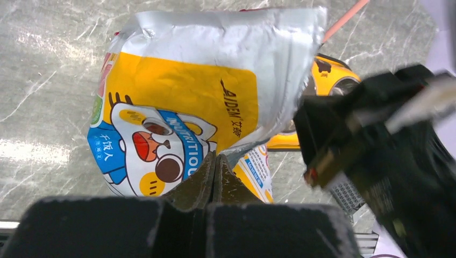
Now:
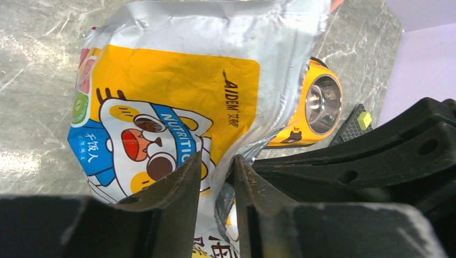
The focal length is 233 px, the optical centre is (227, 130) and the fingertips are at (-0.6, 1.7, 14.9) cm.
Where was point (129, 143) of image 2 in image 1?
[140, 144]
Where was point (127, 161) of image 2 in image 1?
[137, 161]
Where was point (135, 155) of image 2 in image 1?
[145, 155]
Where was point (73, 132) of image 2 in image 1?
[91, 132]
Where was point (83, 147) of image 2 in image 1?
[98, 146]
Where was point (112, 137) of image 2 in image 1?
[124, 138]
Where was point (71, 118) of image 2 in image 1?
[91, 118]
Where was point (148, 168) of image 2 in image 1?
[156, 169]
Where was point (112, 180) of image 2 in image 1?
[123, 179]
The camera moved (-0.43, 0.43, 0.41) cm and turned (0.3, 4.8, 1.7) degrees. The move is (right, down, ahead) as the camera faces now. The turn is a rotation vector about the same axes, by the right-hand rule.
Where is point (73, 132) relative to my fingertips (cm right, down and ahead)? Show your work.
Same point in image 1: (91, 132)
Lens distortion: small
Without the rotation = (91, 132) rotated by (-0.3, -4.8, -1.7) degrees = (64, 138)
Shift in x = 64 - 73 = -9 px, too small to triangulate
Depth ~ 20.6 cm
Right of the camera = (x - centre x) * depth / focal length = (73 - 227) * 20.6 / 233 = -13.6 cm
Down from the camera = (y - centre y) * depth / focal length = (132 - 130) * 20.6 / 233 = 0.2 cm
Offset = (right, down, depth) - fingertips = (-13.6, 0.2, 20.6) - (-0.6, 1.7, 14.9) = (-13.0, -1.5, 5.7) cm
Between the fingers? no
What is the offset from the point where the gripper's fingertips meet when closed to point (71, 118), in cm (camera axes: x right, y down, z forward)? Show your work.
Same point in image 1: (91, 118)
Lens distortion: small
Without the rotation = (91, 118) rotated by (-0.3, -4.8, -1.7) degrees = (63, 123)
Shift in x = 63 - 71 = -8 px, too small to triangulate
Depth ~ 30.5 cm
Right of the camera ~ -20.7 cm
Down from the camera ~ -1.6 cm
Offset = (right, down, depth) - fingertips = (-20.7, -1.6, 30.5) - (-0.6, 1.7, 14.9) = (-20.1, -3.3, 15.6) cm
Between the fingers? no
